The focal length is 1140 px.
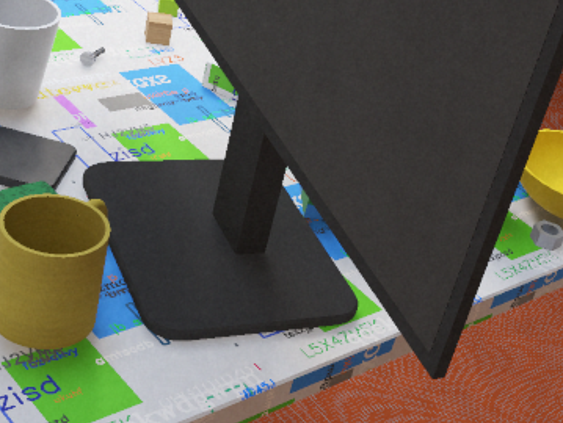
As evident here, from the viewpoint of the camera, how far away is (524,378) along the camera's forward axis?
218.3cm

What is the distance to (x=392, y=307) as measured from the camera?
0.66m

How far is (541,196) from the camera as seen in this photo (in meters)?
1.03

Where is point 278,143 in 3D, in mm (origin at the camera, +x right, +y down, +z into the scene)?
(-2, -47, 786)

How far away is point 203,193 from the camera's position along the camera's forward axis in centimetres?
95.1

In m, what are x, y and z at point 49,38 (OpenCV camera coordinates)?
(-0.198, -0.148, 0.989)

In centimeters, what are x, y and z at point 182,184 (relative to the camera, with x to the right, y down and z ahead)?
(-8.2, -2.3, 95.6)

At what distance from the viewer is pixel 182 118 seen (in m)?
1.07

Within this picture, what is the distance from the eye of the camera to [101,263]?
2.499 feet

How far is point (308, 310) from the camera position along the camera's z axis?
0.85m

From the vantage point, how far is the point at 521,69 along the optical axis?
534 mm

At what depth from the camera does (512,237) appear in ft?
3.34
